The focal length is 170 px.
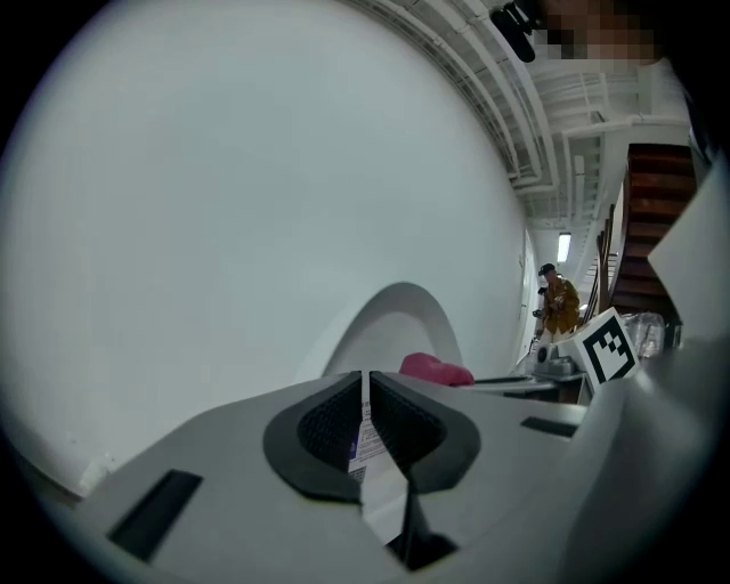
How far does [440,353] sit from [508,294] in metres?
1.269

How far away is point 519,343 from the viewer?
190.9 centimetres

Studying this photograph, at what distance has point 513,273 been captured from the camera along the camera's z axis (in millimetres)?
1286

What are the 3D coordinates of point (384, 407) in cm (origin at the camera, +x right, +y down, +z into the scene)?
(1.1, 6.8, 8.9)

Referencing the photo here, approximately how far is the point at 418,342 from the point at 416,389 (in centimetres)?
22.6

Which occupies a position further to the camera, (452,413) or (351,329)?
(351,329)

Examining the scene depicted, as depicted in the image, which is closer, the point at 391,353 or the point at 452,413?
the point at 452,413

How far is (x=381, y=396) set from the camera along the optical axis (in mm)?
94

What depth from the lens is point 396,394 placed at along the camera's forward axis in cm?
8.1

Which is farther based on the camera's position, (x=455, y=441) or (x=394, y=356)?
(x=394, y=356)

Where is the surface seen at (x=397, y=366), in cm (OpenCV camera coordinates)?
(5.0, 12.0, 25.6)

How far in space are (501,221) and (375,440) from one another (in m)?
1.380

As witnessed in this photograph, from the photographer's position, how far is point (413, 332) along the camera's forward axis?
291mm

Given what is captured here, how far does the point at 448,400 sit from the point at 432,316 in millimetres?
251

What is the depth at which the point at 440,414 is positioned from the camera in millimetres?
57

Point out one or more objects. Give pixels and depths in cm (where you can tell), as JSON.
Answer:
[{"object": "person", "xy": [557, 302]}, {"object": "lid", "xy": [394, 326], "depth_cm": 26.1}]

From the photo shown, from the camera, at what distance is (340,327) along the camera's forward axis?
0.507ft

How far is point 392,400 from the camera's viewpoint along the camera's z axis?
8.3 centimetres
